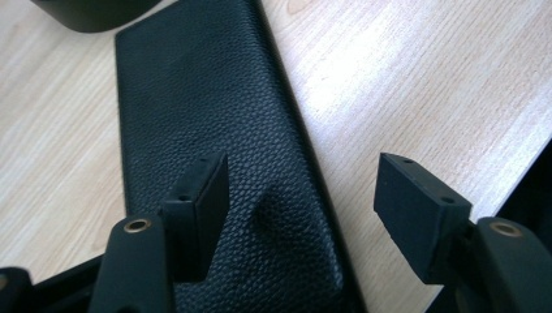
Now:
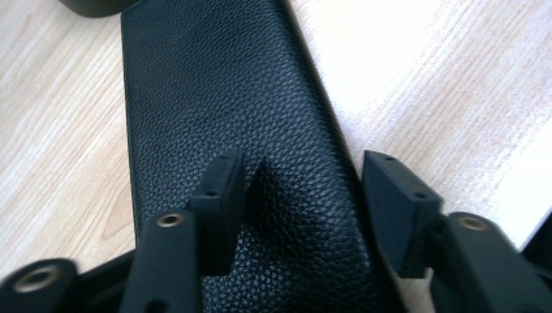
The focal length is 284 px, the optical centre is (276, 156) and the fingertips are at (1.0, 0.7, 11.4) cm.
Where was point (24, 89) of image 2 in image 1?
[11, 99]
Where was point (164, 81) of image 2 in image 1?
[156, 104]
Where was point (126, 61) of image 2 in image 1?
[120, 82]
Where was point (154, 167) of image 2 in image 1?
[145, 184]
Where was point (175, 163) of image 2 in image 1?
[165, 181]
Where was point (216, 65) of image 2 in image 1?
[205, 92]
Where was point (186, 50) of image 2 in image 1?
[178, 75]
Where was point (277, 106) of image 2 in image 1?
[260, 133]
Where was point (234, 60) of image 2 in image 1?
[222, 89]
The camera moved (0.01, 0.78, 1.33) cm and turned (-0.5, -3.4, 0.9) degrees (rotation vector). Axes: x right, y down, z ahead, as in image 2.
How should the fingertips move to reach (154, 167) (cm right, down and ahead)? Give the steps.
Same point in image 1: (145, 184)
Lens distortion: small
With the camera's turn undone = (145, 184) rotated by (0.5, 3.4, -0.9) degrees = (165, 183)
Shift in y = 183 − 167 = 16 px
Pixels from centre = 183 − 156 = 27 px
Depth = (focal length × move down − pixels from centre × move ahead) ÷ shift = (284 × 0.78 − 27 × 1.33) ÷ 16 = (221.52 − 35.91) ÷ 16 = 185.61 ÷ 16 = 11.6 cm
Right of the camera = (x − centre x) × depth ÷ focal length = (154 − 276) × 11.6 ÷ 284 = -5.0 cm
Down from the camera = (y − centre y) × depth ÷ focal length = (167 − 156) × 11.6 ÷ 284 = 0.4 cm
Offset = (right, down, depth) − fingertips = (-5.0, 0.4, 11.6) − (1.0, 0.7, 11.4) = (-6.0, -0.3, 0.2) cm
Between the fingers? no
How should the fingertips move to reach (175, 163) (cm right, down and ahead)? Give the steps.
Same point in image 1: (165, 181)
Lens distortion: small
With the camera's turn undone = (165, 181) rotated by (0.5, 3.4, -0.9) degrees = (184, 180)
Shift in y = 180 − 163 = 17 px
Pixels from centre = 180 − 156 = 24 px
Depth = (focal length × move down − pixels from centre × move ahead) ÷ shift = (284 × 0.78 − 24 × 1.33) ÷ 17 = (221.52 − 31.92) ÷ 17 = 189.6 ÷ 17 = 11.2 cm
Right of the camera = (x − centre x) × depth ÷ focal length = (175 − 276) × 11.2 ÷ 284 = -4.0 cm
Down from the camera = (y − centre y) × depth ÷ focal length = (163 − 156) × 11.2 ÷ 284 = 0.3 cm
Offset = (right, down, depth) − fingertips = (-4.0, 0.3, 11.2) − (1.0, 0.7, 11.4) = (-5.0, -0.4, -0.2) cm
Between the fingers? maybe
